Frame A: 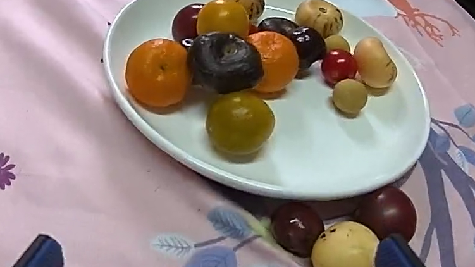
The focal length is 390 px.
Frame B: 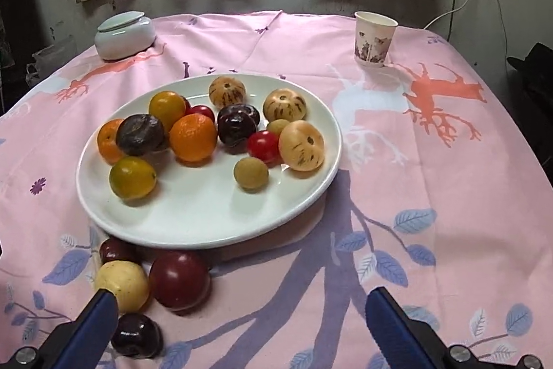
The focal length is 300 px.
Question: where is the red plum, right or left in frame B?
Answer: Left.

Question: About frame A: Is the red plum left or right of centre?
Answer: Right.

